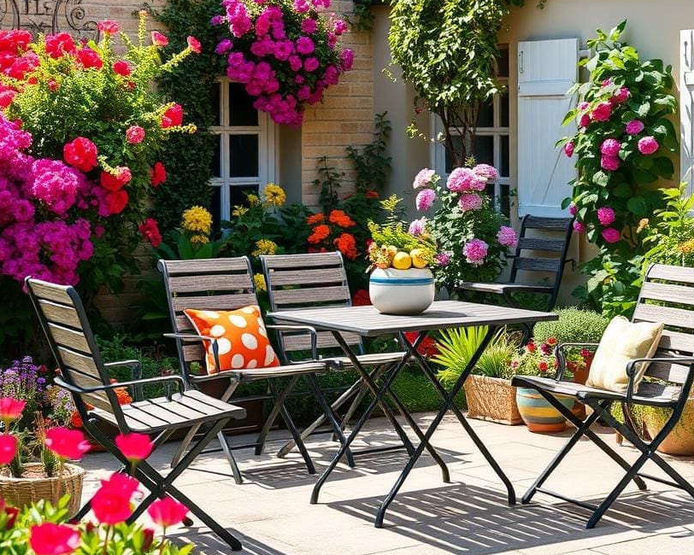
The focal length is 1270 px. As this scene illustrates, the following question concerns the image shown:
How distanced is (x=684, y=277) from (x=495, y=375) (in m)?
2.10

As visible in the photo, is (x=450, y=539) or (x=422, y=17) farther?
(x=422, y=17)

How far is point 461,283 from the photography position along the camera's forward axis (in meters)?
8.82

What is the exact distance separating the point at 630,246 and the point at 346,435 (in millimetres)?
2252

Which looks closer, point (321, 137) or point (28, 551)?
point (28, 551)

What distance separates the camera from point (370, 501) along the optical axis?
5.70 meters

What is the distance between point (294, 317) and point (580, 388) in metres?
1.30

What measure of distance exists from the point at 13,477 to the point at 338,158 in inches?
218

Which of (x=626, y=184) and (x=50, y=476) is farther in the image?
(x=626, y=184)

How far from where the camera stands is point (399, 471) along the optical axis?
634cm

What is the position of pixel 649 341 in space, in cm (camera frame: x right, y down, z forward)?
(131, 28, 549)

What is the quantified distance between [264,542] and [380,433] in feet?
7.47

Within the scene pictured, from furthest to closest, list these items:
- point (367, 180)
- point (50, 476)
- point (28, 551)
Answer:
point (367, 180)
point (50, 476)
point (28, 551)

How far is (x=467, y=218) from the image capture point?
29.1 feet

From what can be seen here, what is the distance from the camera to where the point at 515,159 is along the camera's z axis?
9.32 metres

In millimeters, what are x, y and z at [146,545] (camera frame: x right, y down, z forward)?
(-422, 565, 2685)

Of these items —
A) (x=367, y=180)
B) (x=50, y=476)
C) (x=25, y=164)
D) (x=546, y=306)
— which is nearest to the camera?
(x=50, y=476)

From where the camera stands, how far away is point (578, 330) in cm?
742

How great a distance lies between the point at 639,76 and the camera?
25.9 feet

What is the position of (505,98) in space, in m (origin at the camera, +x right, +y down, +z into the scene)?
(1.21, -1.36, 9.70)

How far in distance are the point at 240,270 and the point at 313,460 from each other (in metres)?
1.07

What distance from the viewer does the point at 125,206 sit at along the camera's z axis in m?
7.79

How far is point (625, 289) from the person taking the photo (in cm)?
782
